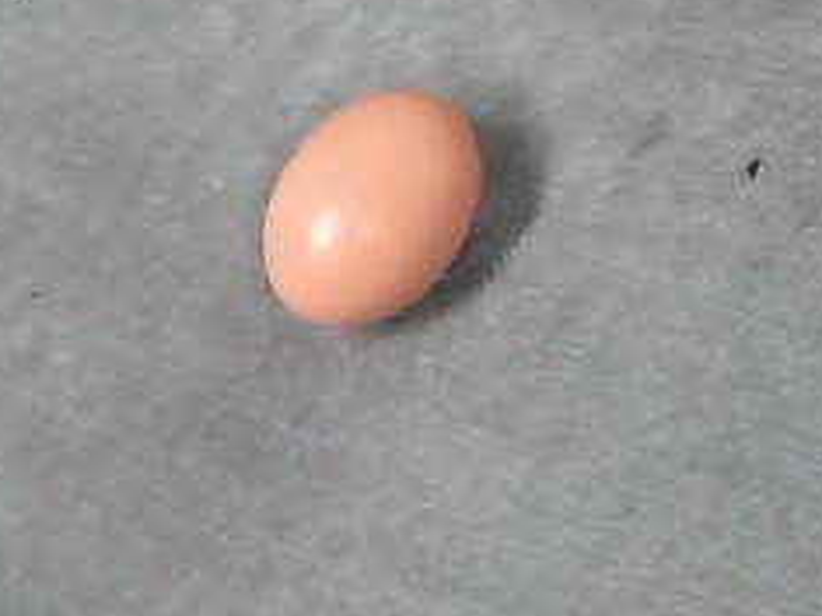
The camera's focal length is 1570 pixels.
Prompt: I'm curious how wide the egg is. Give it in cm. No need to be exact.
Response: 4

